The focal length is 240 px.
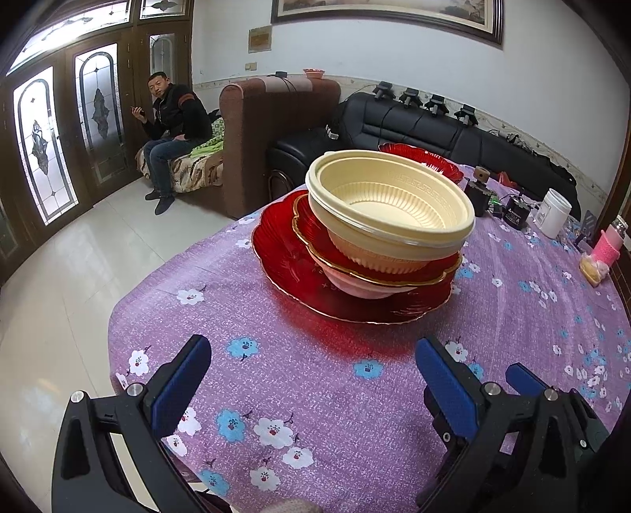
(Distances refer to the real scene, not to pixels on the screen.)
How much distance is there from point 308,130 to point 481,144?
1126 millimetres

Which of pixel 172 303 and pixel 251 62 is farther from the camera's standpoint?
pixel 251 62

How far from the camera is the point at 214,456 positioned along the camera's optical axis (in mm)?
112

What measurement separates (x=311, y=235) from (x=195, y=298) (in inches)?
4.81

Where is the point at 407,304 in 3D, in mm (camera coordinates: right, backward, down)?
(71, -174, 30)

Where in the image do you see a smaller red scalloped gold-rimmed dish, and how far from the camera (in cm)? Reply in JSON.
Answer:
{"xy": [316, 233], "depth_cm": 19.1}

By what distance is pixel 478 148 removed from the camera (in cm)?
108.7

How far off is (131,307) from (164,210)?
1.848 meters

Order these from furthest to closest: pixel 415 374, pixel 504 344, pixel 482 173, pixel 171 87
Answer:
pixel 171 87, pixel 482 173, pixel 504 344, pixel 415 374

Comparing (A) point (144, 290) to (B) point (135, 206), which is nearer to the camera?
(A) point (144, 290)

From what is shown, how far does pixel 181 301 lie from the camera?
19.9 cm

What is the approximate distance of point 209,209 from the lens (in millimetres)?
1673

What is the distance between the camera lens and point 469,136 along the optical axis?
3.596ft

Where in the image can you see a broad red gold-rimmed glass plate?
(300, 276)

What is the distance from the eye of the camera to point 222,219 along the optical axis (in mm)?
1585

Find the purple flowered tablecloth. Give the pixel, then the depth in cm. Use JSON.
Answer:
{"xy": [316, 395], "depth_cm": 15.6}

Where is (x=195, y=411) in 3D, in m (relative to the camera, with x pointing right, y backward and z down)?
(-0.083, -0.132, 0.103)

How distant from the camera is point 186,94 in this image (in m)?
1.280

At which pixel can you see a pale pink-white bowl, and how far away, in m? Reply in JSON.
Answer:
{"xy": [355, 286], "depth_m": 0.167}

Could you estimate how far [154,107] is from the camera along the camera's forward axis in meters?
1.301
